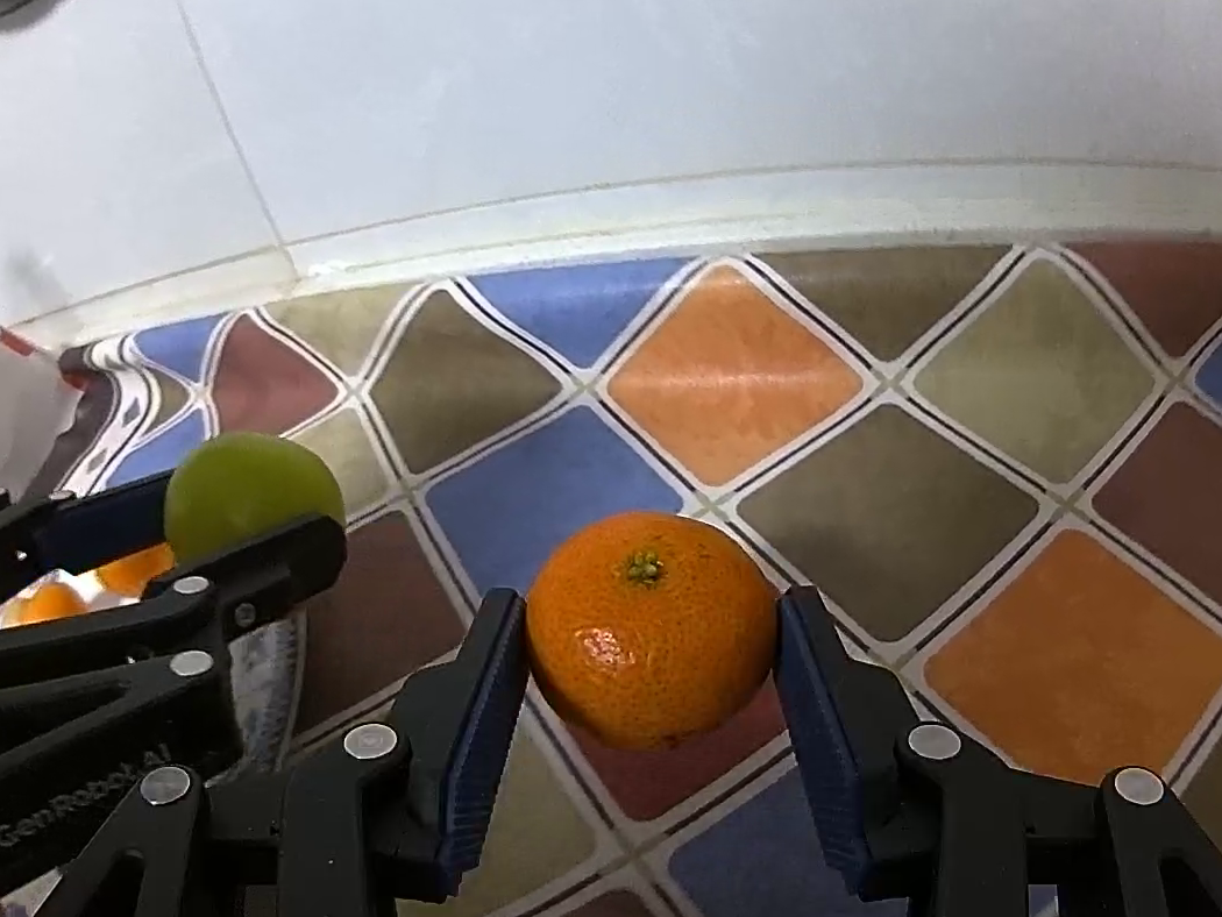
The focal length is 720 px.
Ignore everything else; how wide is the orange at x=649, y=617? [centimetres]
~4 cm.
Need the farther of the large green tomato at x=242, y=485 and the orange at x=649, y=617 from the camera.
The large green tomato.
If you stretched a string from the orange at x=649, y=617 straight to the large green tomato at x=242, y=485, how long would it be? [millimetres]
~113 mm.
